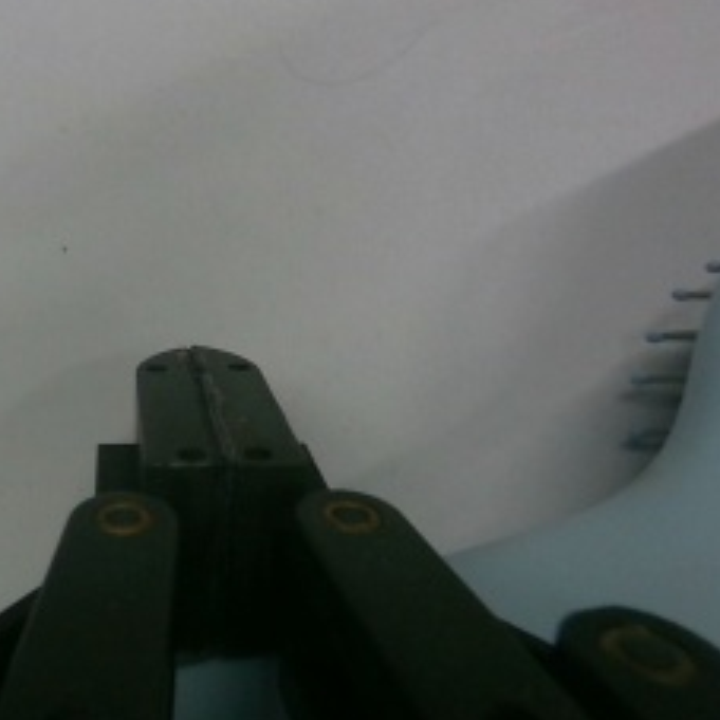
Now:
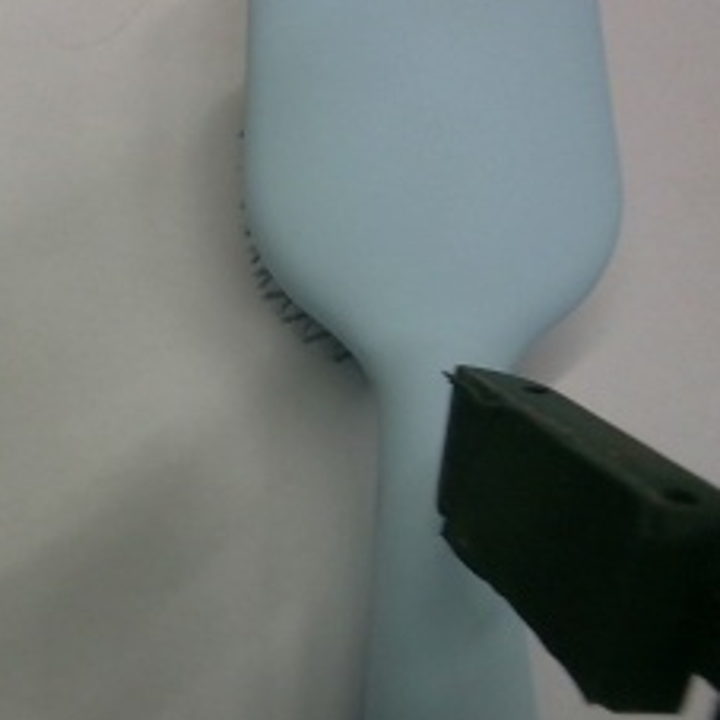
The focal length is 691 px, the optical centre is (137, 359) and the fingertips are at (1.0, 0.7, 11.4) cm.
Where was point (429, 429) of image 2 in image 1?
out of view
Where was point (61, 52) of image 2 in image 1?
[301, 92]
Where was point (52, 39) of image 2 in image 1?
[288, 70]
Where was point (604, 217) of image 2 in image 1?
out of view
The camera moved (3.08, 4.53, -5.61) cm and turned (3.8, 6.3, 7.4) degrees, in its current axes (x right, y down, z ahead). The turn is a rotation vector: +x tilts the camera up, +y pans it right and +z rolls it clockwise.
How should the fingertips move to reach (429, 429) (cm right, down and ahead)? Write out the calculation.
Match in image 1: out of view, so can't triangulate
Estimated depth ≈ 12.1 cm
Right of the camera = (x − centre x) × depth / focal length = (429 − 137) × 12.1 / 691 = 5.1 cm
Down from the camera = (y − centre y) × depth / focal length = (429 − 359) × 12.1 / 691 = 1.2 cm
Offset = (right, down, depth) − fingertips = (5.1, 1.2, 12.1) − (1.0, 0.7, 11.4) = (4.1, 0.5, 0.7) cm
Would the fingertips close on that exact spot? maybe
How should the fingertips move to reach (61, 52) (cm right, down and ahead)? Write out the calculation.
Match in image 1: (301, 92)
Lens distortion: small
Without the rotation = (301, 92) rotated by (-3.8, -6.3, -7.4) degrees = (189, 134)
Shift in x = 189 − 61 = 128 px
Pixels from centre = 189 − 137 = 52 px
Depth = (focal length × move right − pixels from centre × move ahead) / shift = (691 × 3.08 − 52 × (-5.61)) / 128 = (2128.28 − (-291.72)) / 128 = 2420 / 128 = 18.9 cm
Right of the camera = (x − centre x) × depth / focal length = (61 − 137) × 18.9 / 691 = -2.1 cm
Down from the camera = (y − centre y) × depth / focal length = (52 − 359) × 18.9 / 691 = -8.4 cm
Offset = (right, down, depth) − fingertips = (-2.1, -8.4, 18.9) − (1.0, 0.7, 11.4) = (-3.1, -9.1, 7.5) cm
Would the fingertips close on that exact spot? no
